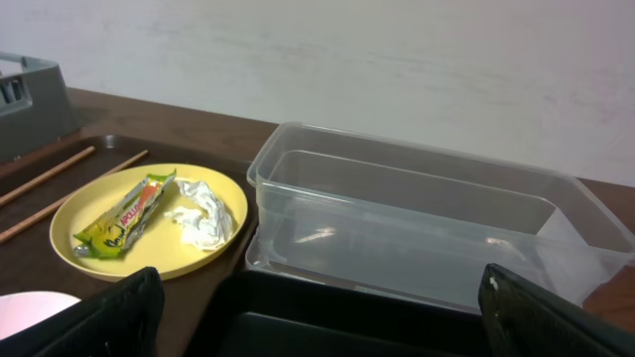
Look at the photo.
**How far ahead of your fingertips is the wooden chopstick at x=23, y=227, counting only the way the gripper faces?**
around 192 mm

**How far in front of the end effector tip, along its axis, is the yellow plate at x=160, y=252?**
around 178 mm

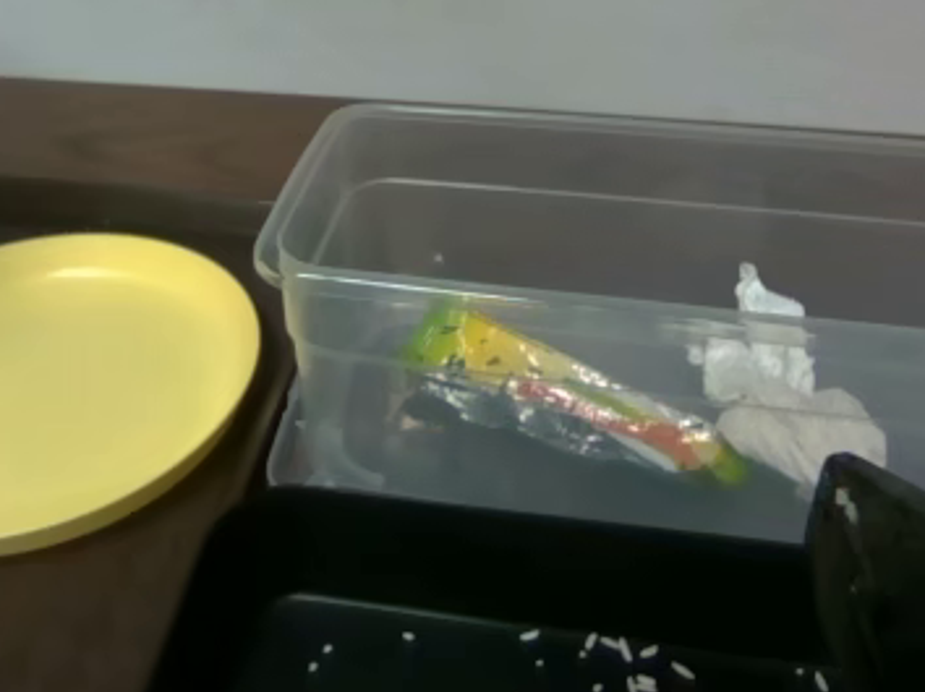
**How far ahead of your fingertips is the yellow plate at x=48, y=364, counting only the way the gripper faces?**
around 235 mm

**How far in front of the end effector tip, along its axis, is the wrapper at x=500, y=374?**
around 160 mm

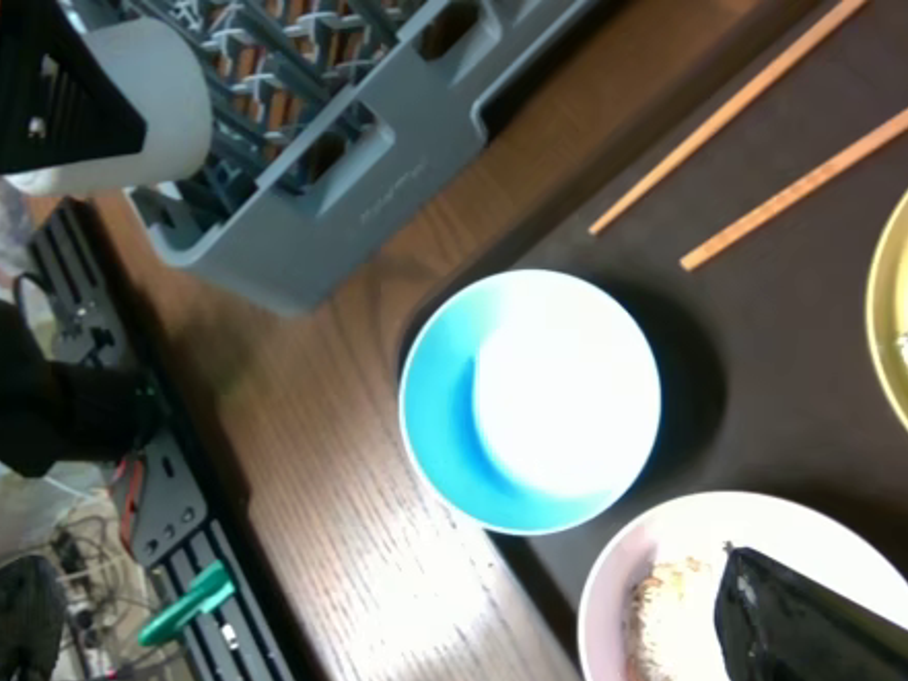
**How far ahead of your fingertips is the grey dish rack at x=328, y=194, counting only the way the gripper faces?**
around 288 mm

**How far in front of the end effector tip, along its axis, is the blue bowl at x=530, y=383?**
around 236 mm

